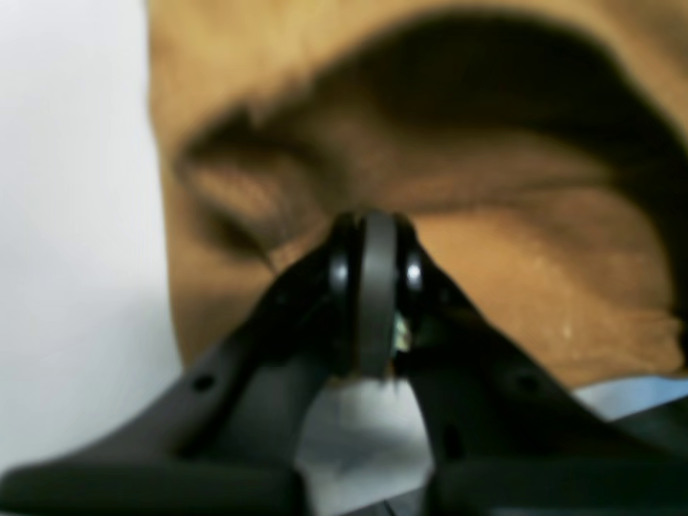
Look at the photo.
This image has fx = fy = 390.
Roughly how far is the surface at (517, 307) from the T-shirt at pixel (512, 251) in the actual scene? Use mm. Number only.
26
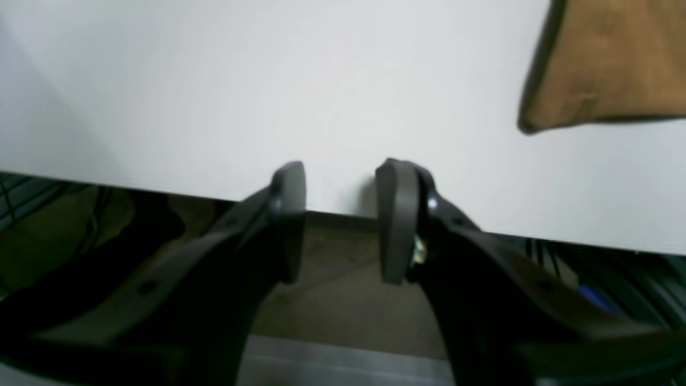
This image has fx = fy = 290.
Roughly how far is the T-shirt at pixel (606, 65) from the surface at (357, 59) in the actual scene? Use mm. Number only.
92
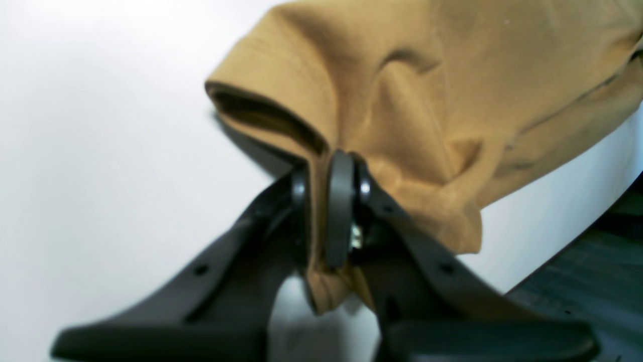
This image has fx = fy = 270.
Roughly how far is the white tabletop at pixel (101, 126) from the surface at (439, 184) in the actual scene? Use mm. Number only.
148
